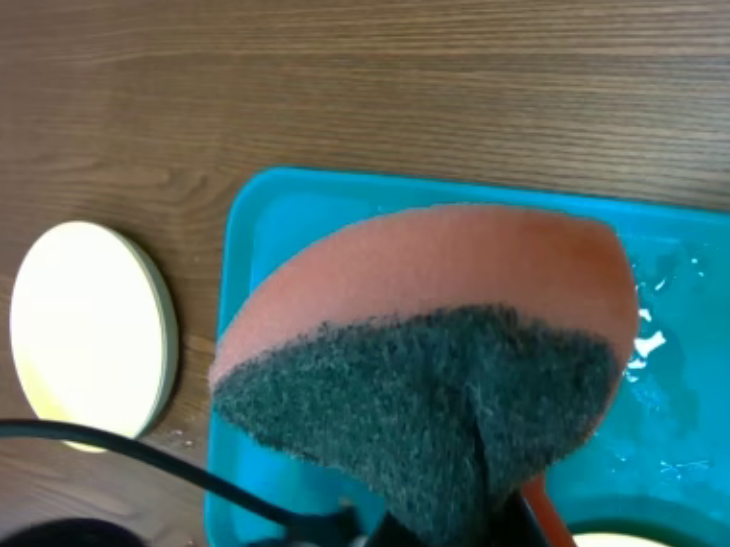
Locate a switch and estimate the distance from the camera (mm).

Not in frame

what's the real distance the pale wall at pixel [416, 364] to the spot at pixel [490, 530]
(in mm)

No pale wall visible

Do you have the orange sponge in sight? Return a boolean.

True

